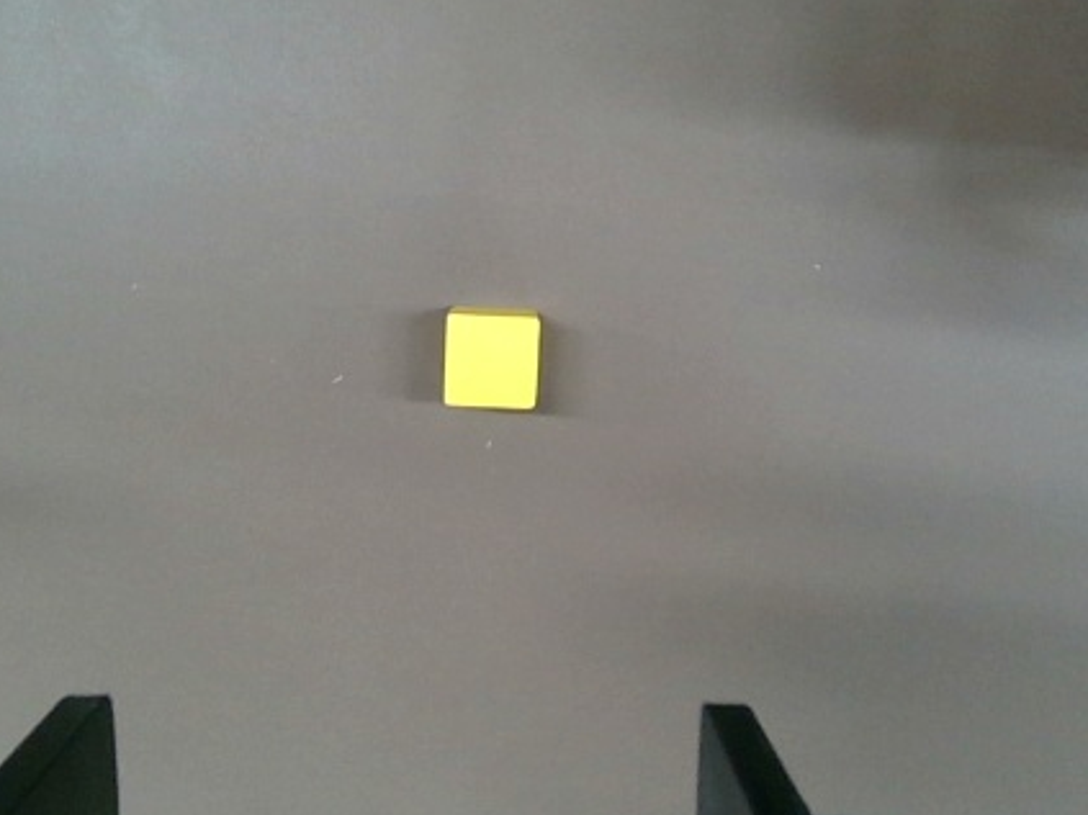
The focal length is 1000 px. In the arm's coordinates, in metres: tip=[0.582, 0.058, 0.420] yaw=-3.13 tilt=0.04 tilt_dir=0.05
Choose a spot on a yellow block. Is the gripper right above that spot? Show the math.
Yellow block: pixel (489, 361)
Spot straight below the gripper: (481, 395)
Gap right in the image ≈ 0.005 m
Gap up in the image ≈ 0.019 m
Image right, in the arm's axes = (cos(yaw), sin(yaw)) = (cos(-3.13), sin(-3.13)) = (-1.000, -0.012)
Image up, in the arm's axes = (-sin(yaw), cos(yaw)) = (0.012, -1.000)
Move = gap right × image right + gap up × image up = 0.005 × (-1.000, -0.012) + 0.019 × (0.012, -1.000) = (-0.005, -0.019) m
New position = tip + move = (0.582, 0.058) + (-0.005, -0.019) = (0.577, 0.039) m
Distance to move = √((-0.005)² + (-0.019)²) = 0.01965 m
Lined up (within 0.02 m)? 0.01965 < 0.02, so yes
